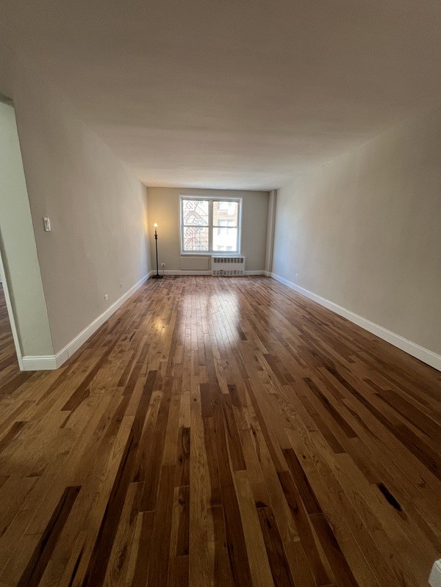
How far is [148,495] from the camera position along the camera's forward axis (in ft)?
3.57

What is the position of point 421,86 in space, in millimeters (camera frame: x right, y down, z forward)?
(1641, -1695, 1888)

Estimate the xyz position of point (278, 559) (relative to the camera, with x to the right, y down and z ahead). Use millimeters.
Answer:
(220, 1016, 882)

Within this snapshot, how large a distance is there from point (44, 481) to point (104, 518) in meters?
0.40

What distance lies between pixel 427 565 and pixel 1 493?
5.99ft

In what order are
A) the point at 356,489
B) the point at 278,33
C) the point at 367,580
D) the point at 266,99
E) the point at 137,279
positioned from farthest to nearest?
the point at 137,279 > the point at 266,99 > the point at 278,33 > the point at 356,489 > the point at 367,580

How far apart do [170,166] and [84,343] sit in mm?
3425

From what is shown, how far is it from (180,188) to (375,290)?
537 cm

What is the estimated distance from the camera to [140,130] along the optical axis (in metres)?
2.79

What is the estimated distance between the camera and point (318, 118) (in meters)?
2.42

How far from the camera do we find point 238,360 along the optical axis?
2.29 m

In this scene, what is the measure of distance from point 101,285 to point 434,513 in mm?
3512

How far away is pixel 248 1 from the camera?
48.4 inches

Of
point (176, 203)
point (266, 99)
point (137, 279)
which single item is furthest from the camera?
point (176, 203)

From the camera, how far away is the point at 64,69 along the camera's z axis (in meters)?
1.77

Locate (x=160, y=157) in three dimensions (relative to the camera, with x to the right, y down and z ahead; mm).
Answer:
(-973, -2215, 3756)

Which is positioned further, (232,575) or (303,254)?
(303,254)

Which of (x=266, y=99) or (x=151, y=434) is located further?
(x=266, y=99)

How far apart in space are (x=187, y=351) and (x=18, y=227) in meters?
1.77

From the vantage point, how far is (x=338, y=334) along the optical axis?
2.96 metres

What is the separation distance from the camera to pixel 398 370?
7.13ft

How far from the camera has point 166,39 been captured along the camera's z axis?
148 cm

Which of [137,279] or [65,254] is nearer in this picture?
[65,254]
